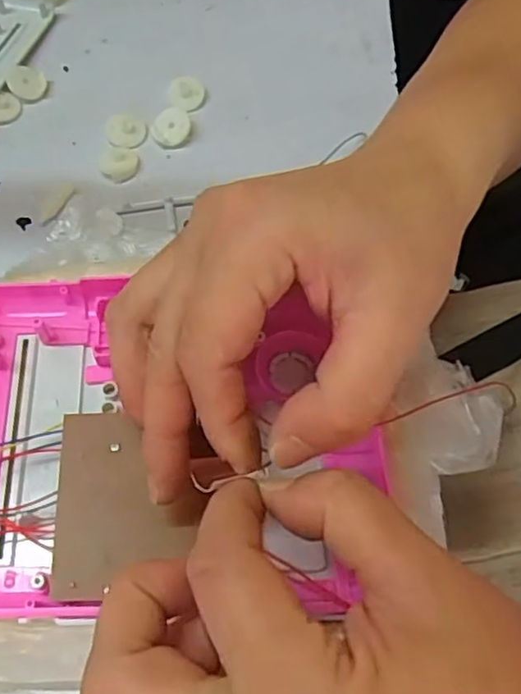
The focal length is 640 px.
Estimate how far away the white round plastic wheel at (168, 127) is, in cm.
37.0
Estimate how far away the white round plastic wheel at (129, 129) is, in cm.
37.2
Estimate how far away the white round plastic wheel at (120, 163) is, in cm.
35.9
